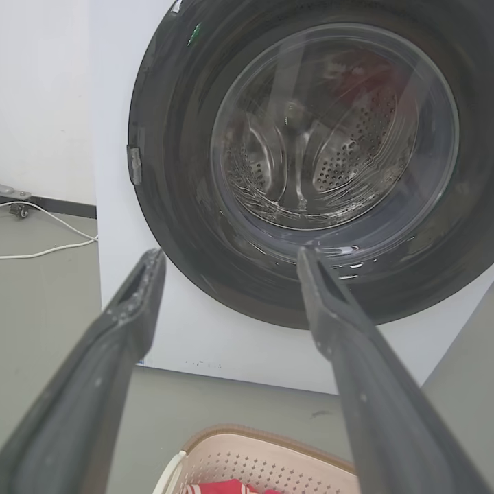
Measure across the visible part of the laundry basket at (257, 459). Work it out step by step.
Actual span ≈ 21.9 cm
Edge pixels: (172, 459), (342, 459)
Apparent span = 342 − 172 = 170 px
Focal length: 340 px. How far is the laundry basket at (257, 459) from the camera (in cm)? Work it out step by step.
Distance from the camera = focal length × actual span / apparent span = 340 × 21.9 / 170 = 43.8 cm
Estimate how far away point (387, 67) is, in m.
0.386
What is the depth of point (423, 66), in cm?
36.3
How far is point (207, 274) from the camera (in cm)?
49.0
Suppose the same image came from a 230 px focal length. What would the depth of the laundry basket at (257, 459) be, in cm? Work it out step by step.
Distance from the camera = focal length × actual span / apparent span = 230 × 21.9 / 170 = 29.6 cm
